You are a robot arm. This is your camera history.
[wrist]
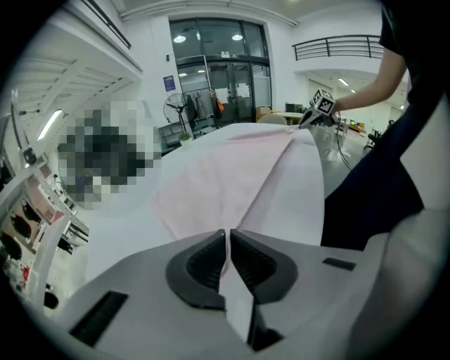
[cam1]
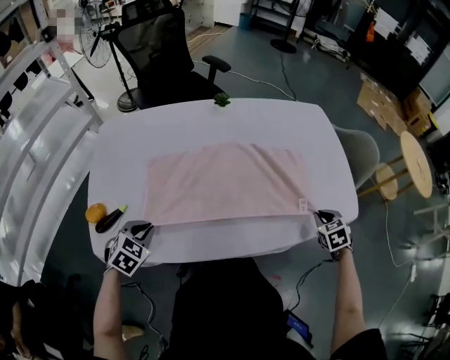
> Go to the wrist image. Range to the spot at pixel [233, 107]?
~3.436 metres
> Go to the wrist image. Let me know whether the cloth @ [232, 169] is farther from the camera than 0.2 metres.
yes
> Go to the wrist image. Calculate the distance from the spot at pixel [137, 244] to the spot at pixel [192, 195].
~0.171 metres
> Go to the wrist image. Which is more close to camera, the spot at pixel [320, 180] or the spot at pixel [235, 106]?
the spot at pixel [320, 180]
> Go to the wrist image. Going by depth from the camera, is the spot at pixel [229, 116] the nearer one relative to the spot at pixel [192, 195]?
no
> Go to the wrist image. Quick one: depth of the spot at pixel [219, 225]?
~0.188 metres
